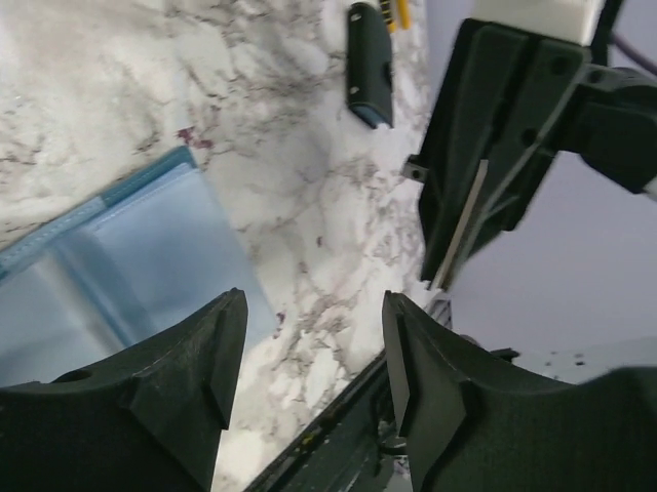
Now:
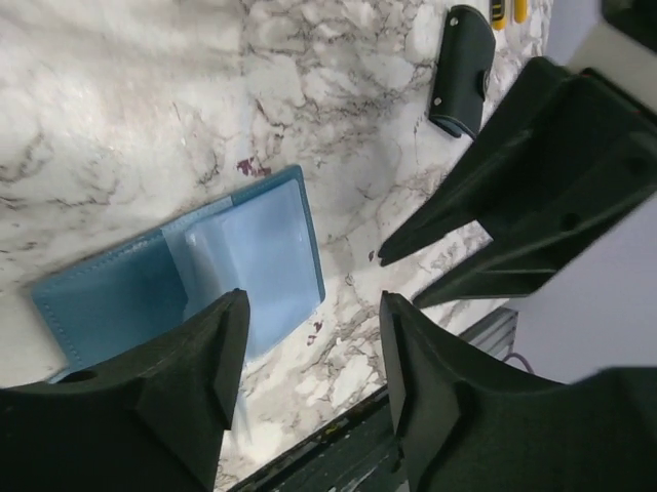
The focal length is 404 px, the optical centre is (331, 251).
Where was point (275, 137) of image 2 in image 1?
[212, 109]
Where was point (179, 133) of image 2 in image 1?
[110, 91]
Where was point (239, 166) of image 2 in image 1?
[180, 135]
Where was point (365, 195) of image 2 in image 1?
[305, 178]
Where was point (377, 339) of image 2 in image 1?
[338, 331]
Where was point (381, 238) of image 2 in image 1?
[326, 223]
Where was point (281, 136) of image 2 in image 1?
[218, 108]
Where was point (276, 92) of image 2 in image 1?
[207, 61]
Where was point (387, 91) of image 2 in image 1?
[309, 76]
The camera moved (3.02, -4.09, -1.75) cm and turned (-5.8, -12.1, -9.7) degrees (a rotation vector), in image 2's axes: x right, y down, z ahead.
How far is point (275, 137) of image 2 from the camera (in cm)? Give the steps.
Match in image 1: (212, 109)
Lens distortion: small
Without the rotation = (212, 109) rotated by (5.8, 12.1, 9.7) degrees = (326, 56)
Parallax in y = 56 - 137 = -81 px
Pixels from centre = 56 - 251 = -195 px
Depth = (focal length · move down - pixels from centre · move ahead) / parallax = (404 · (-4.09) - (-195) · (-1.75)) / (-81) = (-1652.36 - 341.25) / (-81) = -1993.61 / (-81) = 24.6 cm
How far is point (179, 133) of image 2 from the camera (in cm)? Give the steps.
Match in image 1: (110, 91)
Lens distortion: small
Without the rotation = (110, 91) rotated by (5.8, 12.1, 9.7) degrees = (234, 30)
Parallax in y = 30 - 133 = -103 px
Pixels from centre = 30 - 251 = -221 px
Depth = (focal length · move down - pixels from centre · move ahead) / parallax = (404 · (-4.09) - (-221) · (-1.75)) / (-103) = (-1652.36 - 386.75) / (-103) = -2039.11 / (-103) = 19.8 cm
